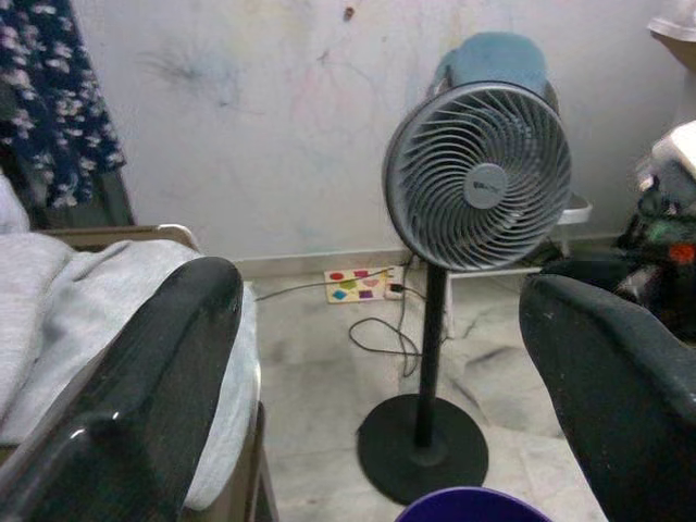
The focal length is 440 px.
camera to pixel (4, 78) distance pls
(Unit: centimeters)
about 74.7cm

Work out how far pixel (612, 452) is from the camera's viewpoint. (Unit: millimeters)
about 71mm

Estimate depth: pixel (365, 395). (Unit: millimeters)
about 1126mm

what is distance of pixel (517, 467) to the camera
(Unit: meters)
about 0.958m

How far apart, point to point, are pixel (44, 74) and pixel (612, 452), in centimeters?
about 117.4cm

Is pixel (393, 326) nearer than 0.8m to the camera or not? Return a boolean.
false

